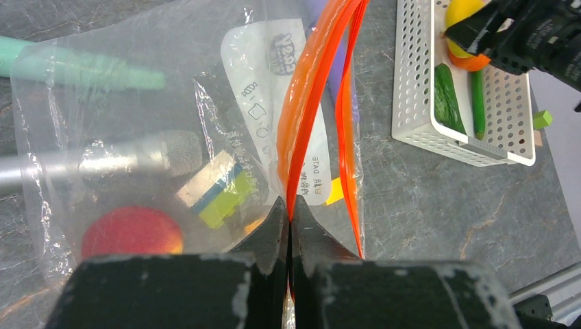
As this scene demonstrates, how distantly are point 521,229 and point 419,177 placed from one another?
0.243 metres

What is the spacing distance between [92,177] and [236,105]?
6.40 inches

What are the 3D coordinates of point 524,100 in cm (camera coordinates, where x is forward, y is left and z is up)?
(47.5, -37.1, 10.5)

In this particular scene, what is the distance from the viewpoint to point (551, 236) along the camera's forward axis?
1.801 ft

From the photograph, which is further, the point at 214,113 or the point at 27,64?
the point at 214,113

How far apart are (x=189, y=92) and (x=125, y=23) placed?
3.82 inches

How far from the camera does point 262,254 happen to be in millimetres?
78

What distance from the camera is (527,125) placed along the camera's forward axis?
18.24 inches

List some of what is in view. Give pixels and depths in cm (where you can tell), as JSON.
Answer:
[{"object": "zipper", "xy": [310, 103]}, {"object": "bag", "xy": [157, 116], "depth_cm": 31.0}, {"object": "red fruit", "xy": [131, 236], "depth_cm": 27.2}]

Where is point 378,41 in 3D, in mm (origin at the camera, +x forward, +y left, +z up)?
(463, -131, 195)

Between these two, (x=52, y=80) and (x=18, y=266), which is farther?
(x=52, y=80)

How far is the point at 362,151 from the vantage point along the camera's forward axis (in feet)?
1.340

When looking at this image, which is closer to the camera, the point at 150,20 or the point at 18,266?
the point at 18,266

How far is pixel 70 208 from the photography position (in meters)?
0.264

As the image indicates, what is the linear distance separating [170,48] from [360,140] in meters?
0.261

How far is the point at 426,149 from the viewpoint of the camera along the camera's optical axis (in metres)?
0.459

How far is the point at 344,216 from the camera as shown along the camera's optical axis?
37.7 centimetres

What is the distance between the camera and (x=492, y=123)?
1.668 feet
